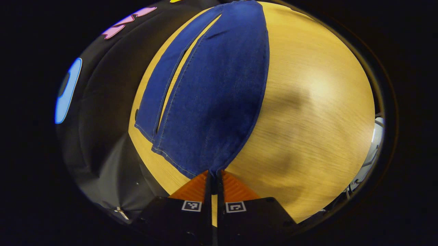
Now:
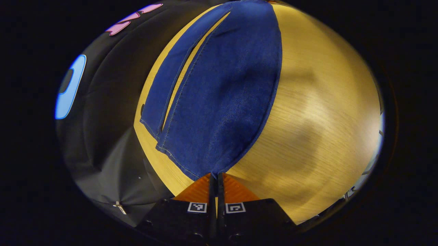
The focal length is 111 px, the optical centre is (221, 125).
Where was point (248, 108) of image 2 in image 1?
[241, 101]
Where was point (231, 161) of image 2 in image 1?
[230, 156]
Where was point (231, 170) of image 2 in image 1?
[230, 167]
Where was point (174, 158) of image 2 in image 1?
[170, 158]
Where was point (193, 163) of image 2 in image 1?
[190, 162]
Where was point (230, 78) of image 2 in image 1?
[222, 76]
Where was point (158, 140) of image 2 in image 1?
[154, 142]
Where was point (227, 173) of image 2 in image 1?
[226, 170]
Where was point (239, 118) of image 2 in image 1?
[232, 111]
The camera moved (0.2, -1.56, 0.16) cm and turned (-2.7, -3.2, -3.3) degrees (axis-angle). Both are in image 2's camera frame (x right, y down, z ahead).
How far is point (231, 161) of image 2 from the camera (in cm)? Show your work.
Match in image 1: (230, 156)
Lens distortion: too large to triangulate
Depth by eye ≈ 14.5 cm
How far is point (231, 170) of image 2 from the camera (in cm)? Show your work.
Match in image 1: (230, 167)
Lens distortion: too large to triangulate
Depth by eye ≈ 14.7 cm
